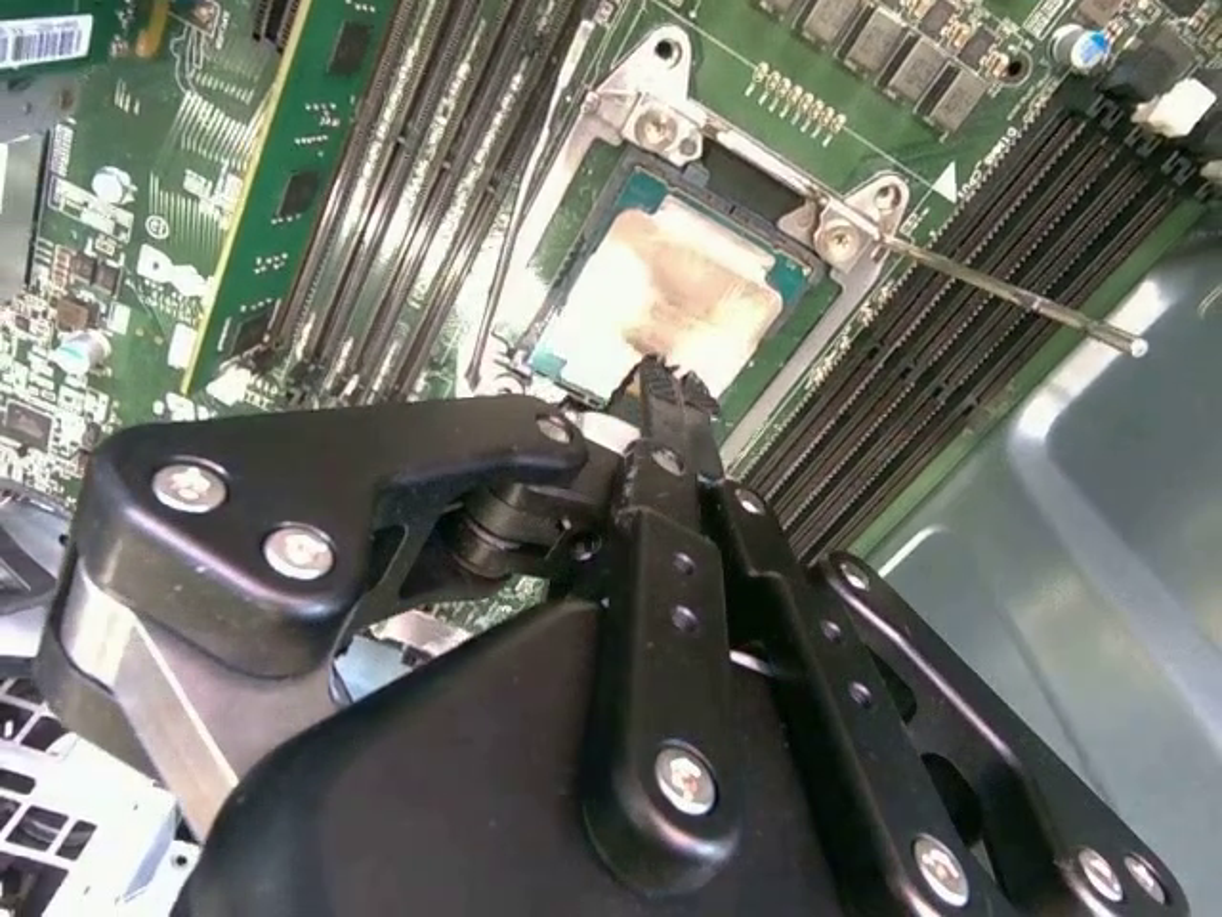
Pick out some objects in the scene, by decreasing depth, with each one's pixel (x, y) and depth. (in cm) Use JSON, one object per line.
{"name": "black RAM slot", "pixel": [1075, 197], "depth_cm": 16.1}
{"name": "white plastic connector", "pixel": [1186, 104], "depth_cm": 13.6}
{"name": "green motherboard", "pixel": [241, 205], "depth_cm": 13.4}
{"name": "green RAM module", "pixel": [331, 50], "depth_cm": 13.0}

